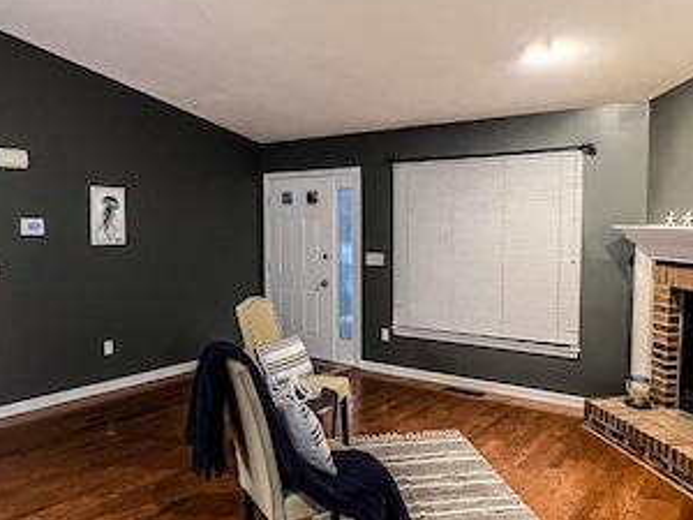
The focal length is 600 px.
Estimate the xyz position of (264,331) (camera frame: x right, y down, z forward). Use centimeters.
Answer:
(-56, 49, 413)

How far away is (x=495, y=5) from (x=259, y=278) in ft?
13.4

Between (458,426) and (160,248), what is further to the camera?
(160,248)

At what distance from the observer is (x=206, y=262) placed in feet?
19.4

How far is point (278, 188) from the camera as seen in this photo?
632cm

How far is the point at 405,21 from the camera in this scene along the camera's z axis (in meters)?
3.44

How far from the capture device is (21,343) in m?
4.54

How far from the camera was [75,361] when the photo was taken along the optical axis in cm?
487

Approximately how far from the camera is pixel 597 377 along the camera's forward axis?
4448 mm

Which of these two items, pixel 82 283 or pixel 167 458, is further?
pixel 82 283

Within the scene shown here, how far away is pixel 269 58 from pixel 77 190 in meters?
1.92

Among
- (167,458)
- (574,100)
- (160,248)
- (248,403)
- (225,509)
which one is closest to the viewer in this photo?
(248,403)

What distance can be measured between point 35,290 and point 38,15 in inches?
77.3

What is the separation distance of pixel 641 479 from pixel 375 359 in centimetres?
283

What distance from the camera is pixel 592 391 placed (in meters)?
4.47

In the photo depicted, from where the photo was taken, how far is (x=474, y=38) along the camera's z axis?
11.6 ft

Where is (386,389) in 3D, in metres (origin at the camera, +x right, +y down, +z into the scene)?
(0.35, 1.11, 5.13)

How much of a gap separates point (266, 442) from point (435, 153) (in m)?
3.59

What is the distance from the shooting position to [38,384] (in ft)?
15.2

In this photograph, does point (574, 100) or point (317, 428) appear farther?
point (574, 100)

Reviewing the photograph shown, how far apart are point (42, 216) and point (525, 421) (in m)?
3.91

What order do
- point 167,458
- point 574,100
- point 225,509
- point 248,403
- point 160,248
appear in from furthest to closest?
point 160,248 → point 574,100 → point 167,458 → point 225,509 → point 248,403

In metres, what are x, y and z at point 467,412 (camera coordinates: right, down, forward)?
(0.91, 1.14, 4.46)
